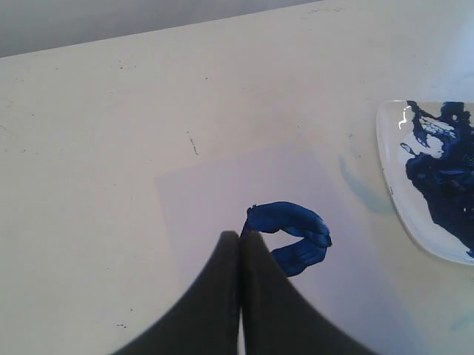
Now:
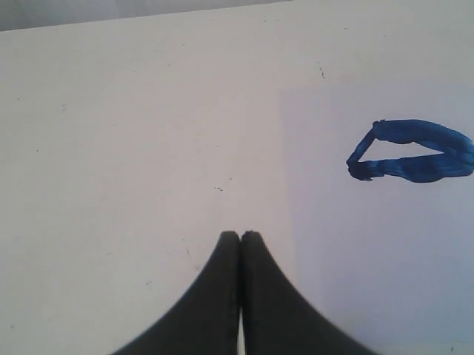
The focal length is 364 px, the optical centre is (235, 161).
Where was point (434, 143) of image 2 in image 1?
[295, 228]
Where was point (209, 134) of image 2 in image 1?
[99, 256]
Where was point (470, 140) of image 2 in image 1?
[321, 218]
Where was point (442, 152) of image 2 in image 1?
[302, 238]
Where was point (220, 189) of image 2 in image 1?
[125, 330]
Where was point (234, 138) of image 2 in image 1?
[126, 256]
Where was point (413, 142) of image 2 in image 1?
[280, 229]
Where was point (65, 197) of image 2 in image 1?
out of view
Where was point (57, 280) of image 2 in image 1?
out of view
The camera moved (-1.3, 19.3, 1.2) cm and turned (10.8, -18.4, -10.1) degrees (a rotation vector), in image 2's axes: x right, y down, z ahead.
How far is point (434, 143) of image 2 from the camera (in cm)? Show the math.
Same point in image 1: (295, 228)
Lens distortion: small
With the camera's turn undone = (295, 228) rotated by (-10.8, 18.4, 10.1) degrees = (412, 338)
Disparity in y = 338 - 143 = 195 px
Pixels from centre = 338 - 161 = 177 px
Depth = (focal length * move down - pixels from centre * move ahead) / disparity = (364 * 19.3 - 177 * 1.2) / 195 = (7025.2 - 212.4) / 195 = 6812.8 / 195 = 34.9 cm
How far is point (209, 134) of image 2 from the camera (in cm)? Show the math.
Same point in image 1: (99, 256)
Lens distortion: small
With the camera's turn undone = (99, 256) rotated by (-10.8, 18.4, 10.1) degrees = (197, 308)
Disparity in y = 308 - 134 = 174 px
Pixels from centre = 308 - 161 = 147 px
Depth = (focal length * move down - pixels from centre * move ahead) / disparity = (364 * 19.3 - 147 * 1.2) / 174 = (7025.2 - 176.4) / 174 = 6848.8 / 174 = 39.4 cm
